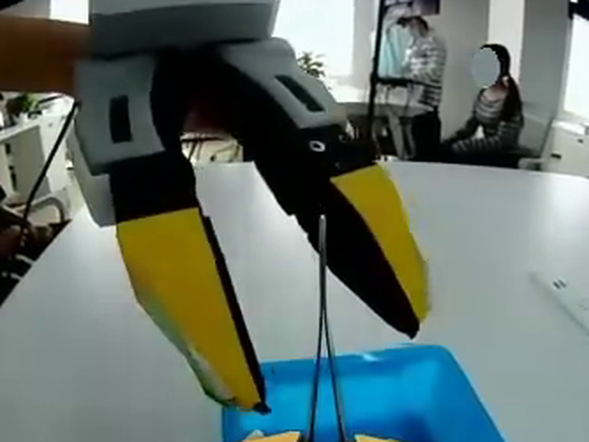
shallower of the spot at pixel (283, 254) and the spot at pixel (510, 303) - the spot at pixel (510, 303)
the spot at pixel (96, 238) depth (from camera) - 42.8 centimeters
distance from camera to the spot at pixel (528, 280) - 33.5 centimeters
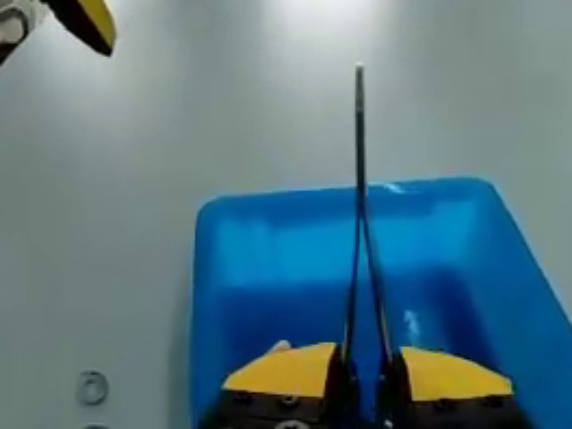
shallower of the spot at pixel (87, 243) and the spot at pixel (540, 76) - the spot at pixel (87, 243)
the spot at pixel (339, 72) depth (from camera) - 35.6 centimeters
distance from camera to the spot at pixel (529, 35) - 41.6 centimeters
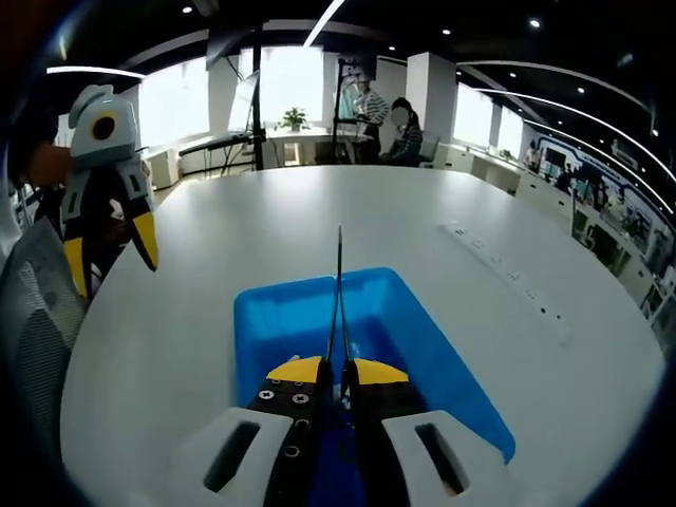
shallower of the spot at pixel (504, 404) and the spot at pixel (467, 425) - the spot at pixel (467, 425)
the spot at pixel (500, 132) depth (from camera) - 381.6 centimeters
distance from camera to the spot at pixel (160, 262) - 24.1 centimeters
